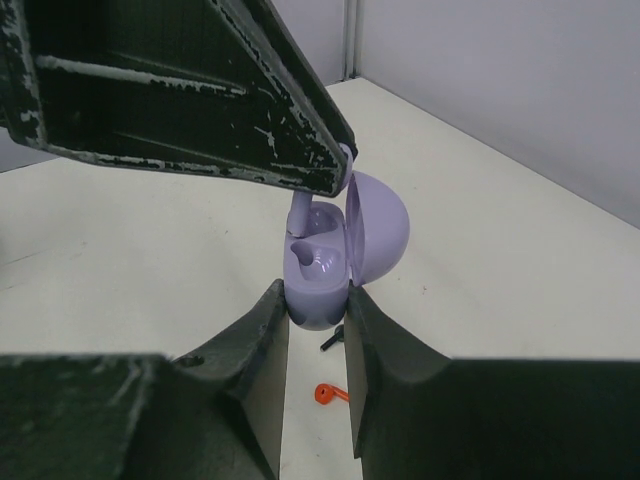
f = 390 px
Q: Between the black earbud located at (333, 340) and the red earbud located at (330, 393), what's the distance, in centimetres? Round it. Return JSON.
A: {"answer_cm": 5}
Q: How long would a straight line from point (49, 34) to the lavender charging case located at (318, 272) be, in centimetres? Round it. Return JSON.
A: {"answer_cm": 9}
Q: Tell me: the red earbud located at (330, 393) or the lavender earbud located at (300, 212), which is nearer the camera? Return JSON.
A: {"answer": "lavender earbud"}
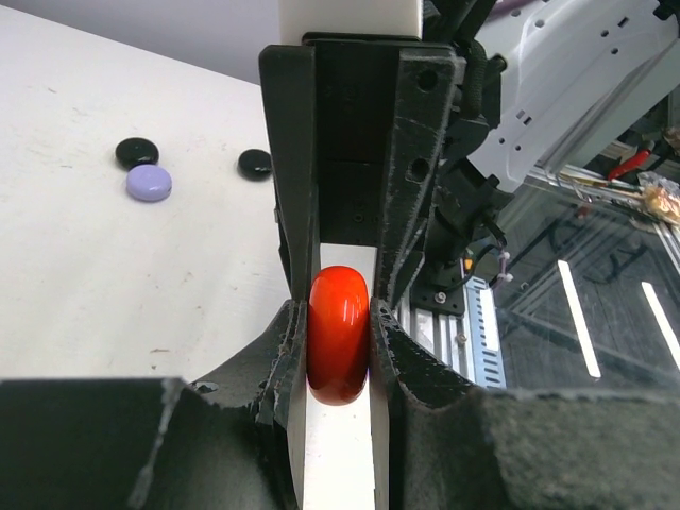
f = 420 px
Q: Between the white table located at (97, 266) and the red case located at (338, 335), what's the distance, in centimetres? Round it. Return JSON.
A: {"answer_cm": 38}
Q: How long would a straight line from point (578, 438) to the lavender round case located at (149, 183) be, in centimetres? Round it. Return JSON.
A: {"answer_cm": 52}
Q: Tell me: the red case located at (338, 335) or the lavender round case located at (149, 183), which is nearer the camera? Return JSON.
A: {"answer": "red case"}
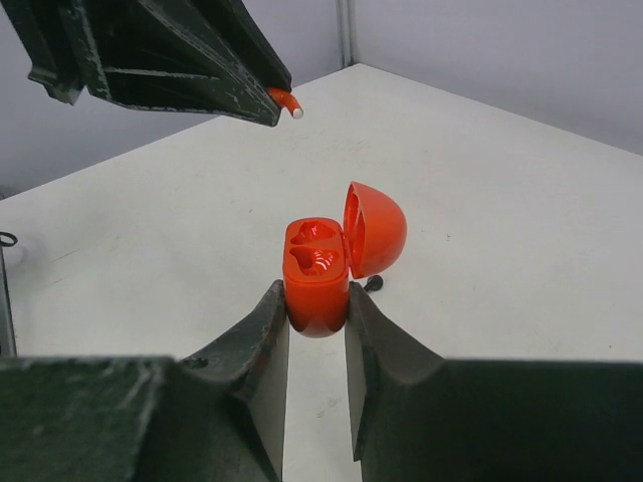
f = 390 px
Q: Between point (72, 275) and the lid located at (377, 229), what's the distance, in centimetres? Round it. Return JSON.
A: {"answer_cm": 44}
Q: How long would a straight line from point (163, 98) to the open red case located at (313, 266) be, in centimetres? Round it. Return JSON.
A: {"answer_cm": 12}
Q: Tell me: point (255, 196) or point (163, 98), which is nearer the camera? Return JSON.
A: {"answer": "point (163, 98)"}
